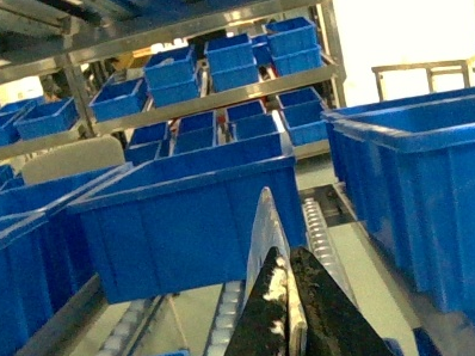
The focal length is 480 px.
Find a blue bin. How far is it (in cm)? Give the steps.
Location: (149, 222)
Edges: (88, 244), (298, 196)
Size in pixels = sqrt((298 - 88)^2 + (244 - 196)^2) = 215 px
Physical size ≈ 31.5 cm
Depth = focal length * physical size / size in pixels = 480 * 31.5 / 215 = 70.3 cm
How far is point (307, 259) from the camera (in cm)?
9.0
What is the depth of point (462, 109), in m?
0.767
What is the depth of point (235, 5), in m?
0.947
